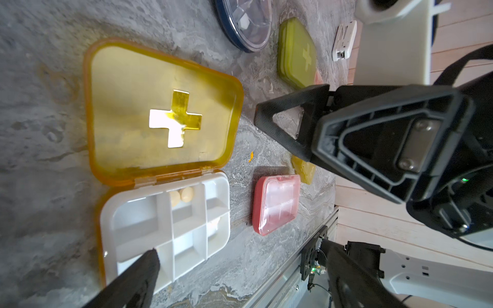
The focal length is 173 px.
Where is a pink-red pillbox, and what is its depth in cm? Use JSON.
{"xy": [276, 202], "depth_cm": 21.6}
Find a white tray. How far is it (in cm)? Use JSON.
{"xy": [165, 221], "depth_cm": 11.7}
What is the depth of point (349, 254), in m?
0.391
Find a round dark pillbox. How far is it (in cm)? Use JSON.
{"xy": [245, 21], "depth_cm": 15.4}
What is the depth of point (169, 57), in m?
0.121
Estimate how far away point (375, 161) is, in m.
0.099
